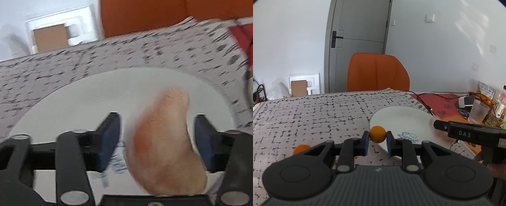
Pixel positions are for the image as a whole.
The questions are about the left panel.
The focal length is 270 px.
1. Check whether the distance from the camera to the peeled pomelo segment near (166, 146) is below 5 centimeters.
No
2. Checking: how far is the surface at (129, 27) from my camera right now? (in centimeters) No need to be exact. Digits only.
67
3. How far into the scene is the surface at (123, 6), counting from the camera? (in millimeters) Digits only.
663
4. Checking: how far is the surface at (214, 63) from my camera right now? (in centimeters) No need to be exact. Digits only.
35
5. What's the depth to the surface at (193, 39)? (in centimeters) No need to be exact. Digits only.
41
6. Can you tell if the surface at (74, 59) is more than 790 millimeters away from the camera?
No
